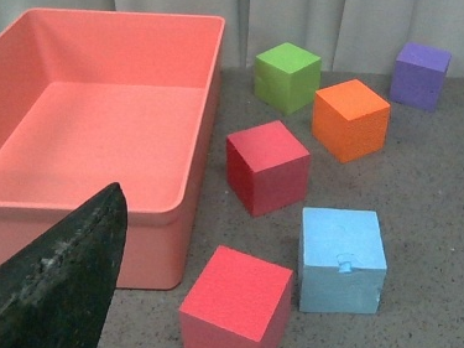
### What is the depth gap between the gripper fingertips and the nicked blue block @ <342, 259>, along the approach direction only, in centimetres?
approximately 18.3 centimetres

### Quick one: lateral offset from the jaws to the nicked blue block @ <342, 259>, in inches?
right: 1.3 inches

